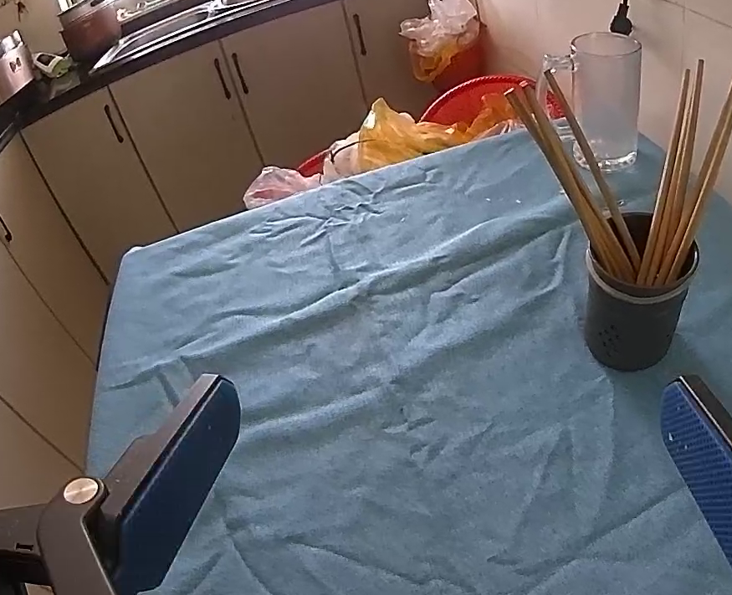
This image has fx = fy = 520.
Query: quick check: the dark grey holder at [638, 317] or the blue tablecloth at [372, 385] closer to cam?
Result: dark grey holder
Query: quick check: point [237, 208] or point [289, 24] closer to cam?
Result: point [289, 24]
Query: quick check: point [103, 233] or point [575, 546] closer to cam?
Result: point [575, 546]
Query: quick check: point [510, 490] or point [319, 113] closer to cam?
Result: point [510, 490]
